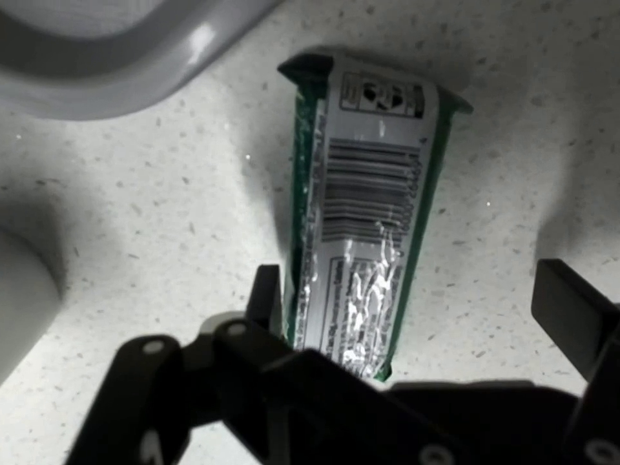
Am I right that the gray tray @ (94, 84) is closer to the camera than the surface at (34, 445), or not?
Yes.
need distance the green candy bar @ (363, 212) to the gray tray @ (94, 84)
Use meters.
Approx. 0.083m.
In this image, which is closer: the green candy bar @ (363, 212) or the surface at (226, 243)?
The green candy bar @ (363, 212).
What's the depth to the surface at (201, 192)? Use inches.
Approx. 6.5in.
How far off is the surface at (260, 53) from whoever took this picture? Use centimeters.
Approx. 14.1cm.
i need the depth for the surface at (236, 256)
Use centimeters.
Approx. 17.6cm.
